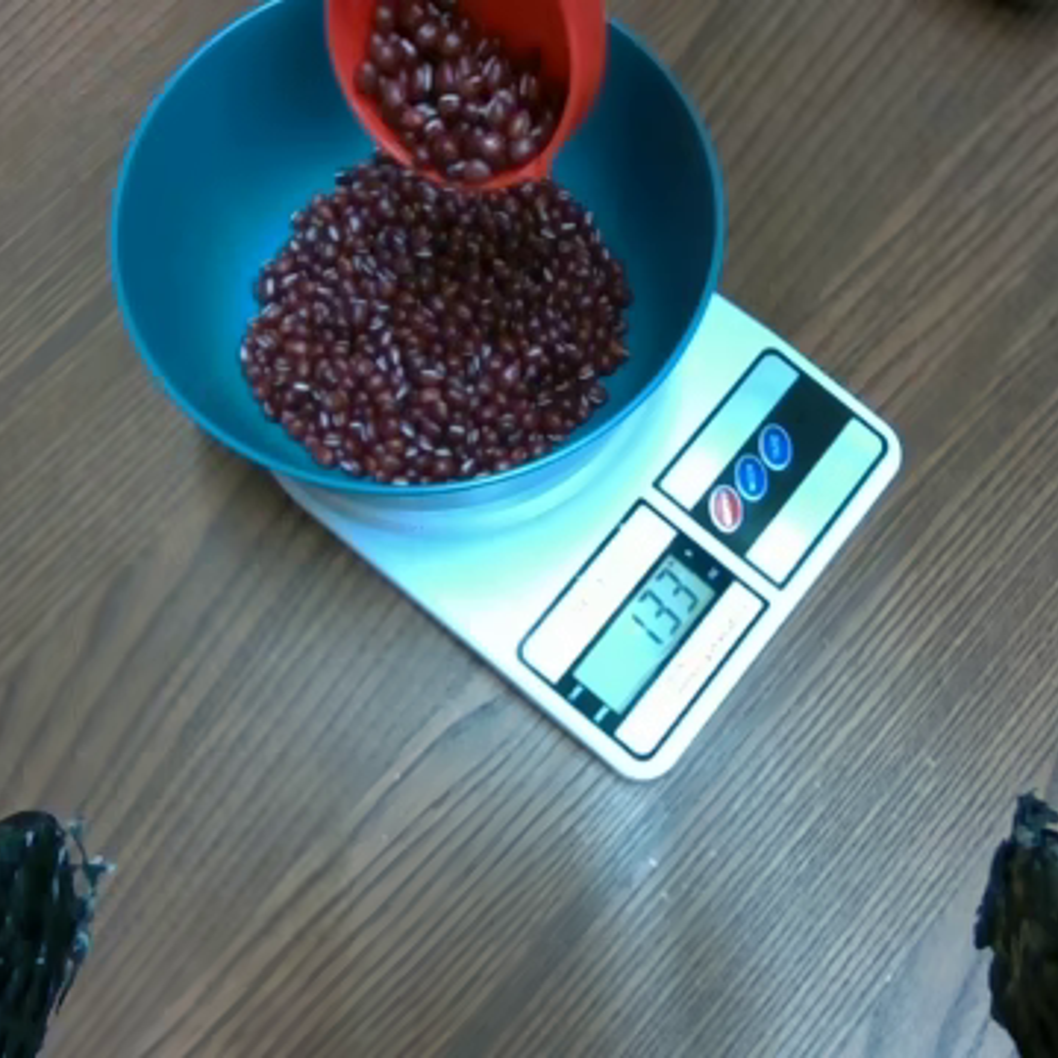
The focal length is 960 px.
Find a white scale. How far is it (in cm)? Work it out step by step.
Location: (615, 571)
Opposite edges: (463, 638), (738, 313)
Size in pixels = sqrt((738 - 463)^2 + (638 - 313)^2) = 426 px
Real size ≈ 14.9 cm
Distance from the camera = focal length * real size / size in pixels = 960 * 14.9 / 426 = 33.6 cm
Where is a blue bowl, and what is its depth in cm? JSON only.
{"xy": [251, 133], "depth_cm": 29.8}
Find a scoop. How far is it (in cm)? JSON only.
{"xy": [571, 42], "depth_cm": 19.6}
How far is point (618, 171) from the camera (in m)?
0.31
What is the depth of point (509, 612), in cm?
30.8
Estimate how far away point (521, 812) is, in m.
0.31
